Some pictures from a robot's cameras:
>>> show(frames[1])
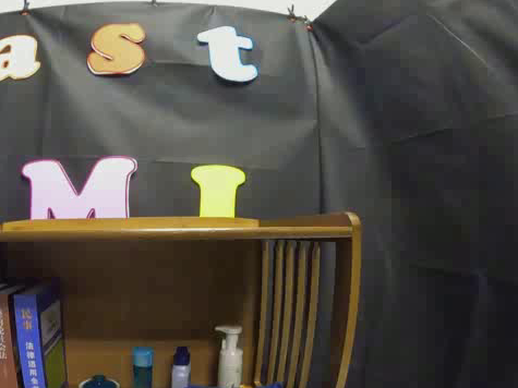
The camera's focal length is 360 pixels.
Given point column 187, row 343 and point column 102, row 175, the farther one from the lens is point column 102, row 175.
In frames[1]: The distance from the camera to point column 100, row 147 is 962 mm.
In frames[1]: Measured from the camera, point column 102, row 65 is 1009 mm away.
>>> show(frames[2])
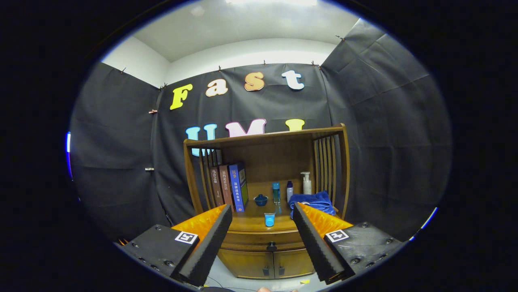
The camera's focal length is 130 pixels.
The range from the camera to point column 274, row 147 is 744 mm.
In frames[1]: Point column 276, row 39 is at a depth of 1231 mm.
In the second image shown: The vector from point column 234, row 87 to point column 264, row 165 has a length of 853 mm.
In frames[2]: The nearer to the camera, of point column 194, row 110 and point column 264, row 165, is point column 264, row 165.
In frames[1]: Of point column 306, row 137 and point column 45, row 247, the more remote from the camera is point column 306, row 137.
